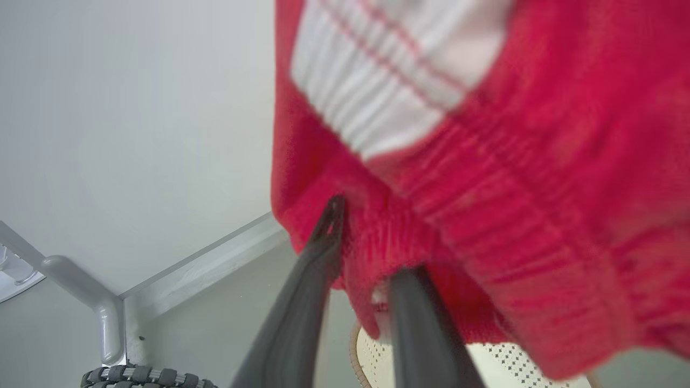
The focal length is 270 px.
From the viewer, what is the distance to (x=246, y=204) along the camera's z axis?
58.6 cm

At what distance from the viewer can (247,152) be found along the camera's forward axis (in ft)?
1.742

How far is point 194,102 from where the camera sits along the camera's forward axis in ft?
1.483
